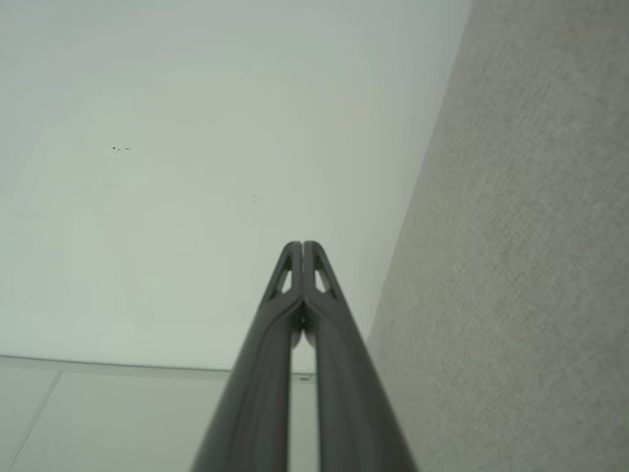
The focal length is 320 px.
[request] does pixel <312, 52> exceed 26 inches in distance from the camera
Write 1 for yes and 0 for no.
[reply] 0
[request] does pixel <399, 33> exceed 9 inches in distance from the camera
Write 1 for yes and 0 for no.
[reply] 1
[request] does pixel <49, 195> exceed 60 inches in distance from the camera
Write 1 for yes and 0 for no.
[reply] 0
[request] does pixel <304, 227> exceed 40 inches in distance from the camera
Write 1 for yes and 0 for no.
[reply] 0
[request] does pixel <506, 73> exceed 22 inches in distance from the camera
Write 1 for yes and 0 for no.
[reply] 0
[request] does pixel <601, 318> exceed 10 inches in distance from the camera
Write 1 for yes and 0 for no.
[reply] 0
